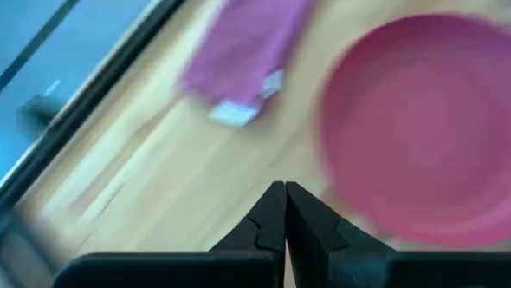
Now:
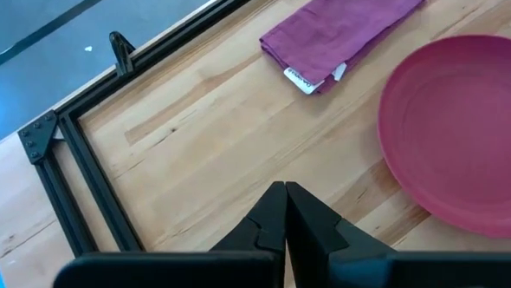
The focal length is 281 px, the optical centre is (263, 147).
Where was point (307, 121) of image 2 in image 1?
[249, 152]
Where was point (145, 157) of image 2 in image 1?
[95, 226]
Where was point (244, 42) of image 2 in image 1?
[168, 78]
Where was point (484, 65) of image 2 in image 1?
[426, 47]
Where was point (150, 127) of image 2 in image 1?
[93, 193]
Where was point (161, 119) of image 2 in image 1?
[102, 182]
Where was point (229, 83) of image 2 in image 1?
[162, 127]
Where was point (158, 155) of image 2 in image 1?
[107, 222]
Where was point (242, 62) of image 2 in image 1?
[170, 101]
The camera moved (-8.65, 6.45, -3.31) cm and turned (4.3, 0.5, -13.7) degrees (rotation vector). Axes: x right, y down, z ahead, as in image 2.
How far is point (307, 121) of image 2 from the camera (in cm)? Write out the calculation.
In image 1: (249, 152)
Lens distortion: small
Corrected for the turn = (249, 152) rotated by (-4.3, -0.5, 13.7) degrees = (243, 169)
Disparity in x = 243 - 307 = -64 px
Pixels from centre = 243 - 263 = -20 px
Depth = (focal length * move right - pixels from centre * move ahead) / disparity = (281 * (-8.65) - (-20) * (-3.31)) / (-64) = (-2430.65 - 66.2) / (-64) = -2496.85 / (-64) = 39.0 cm
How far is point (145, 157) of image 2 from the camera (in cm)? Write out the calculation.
In image 1: (95, 226)
Lens distortion: small
Corrected for the turn = (95, 226) rotated by (-4.3, -0.5, 13.7) degrees = (72, 206)
Disparity in x = 72 - 145 = -73 px
Pixels from centre = 72 - 263 = -191 px
Depth = (focal length * move right - pixels from centre * move ahead) / disparity = (281 * (-8.65) - (-191) * (-3.31)) / (-73) = (-2430.65 - 632.21) / (-73) = -3062.86 / (-73) = 42.0 cm
